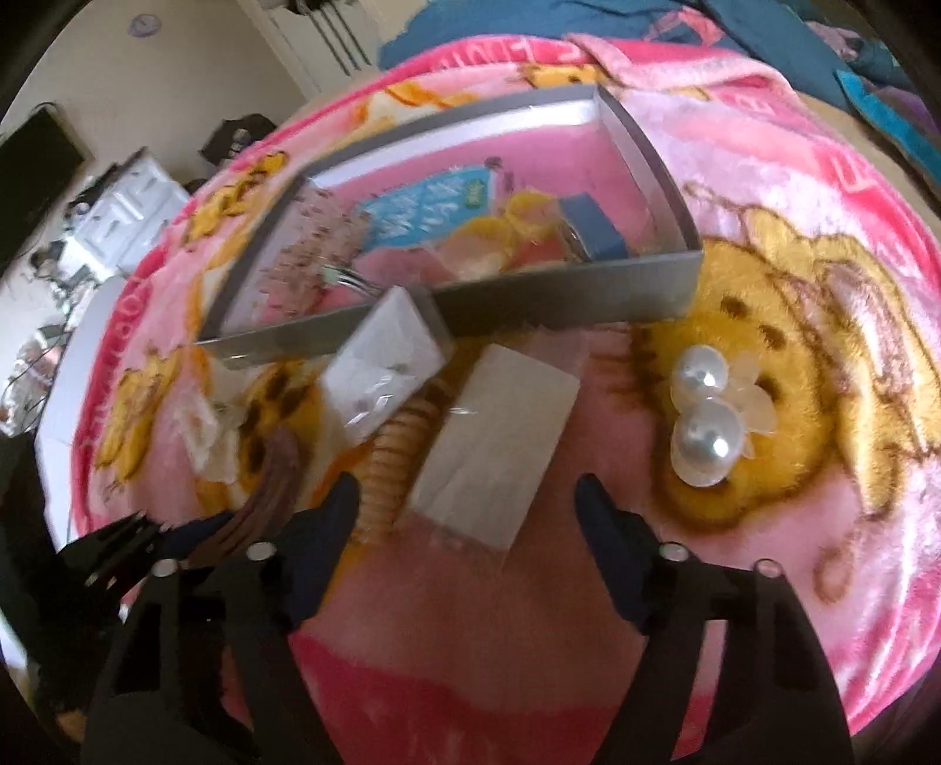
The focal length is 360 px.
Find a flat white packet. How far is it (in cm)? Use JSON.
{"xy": [494, 453], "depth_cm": 12.0}
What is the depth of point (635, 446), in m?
0.12
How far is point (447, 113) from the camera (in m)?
0.25
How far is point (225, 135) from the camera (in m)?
1.36
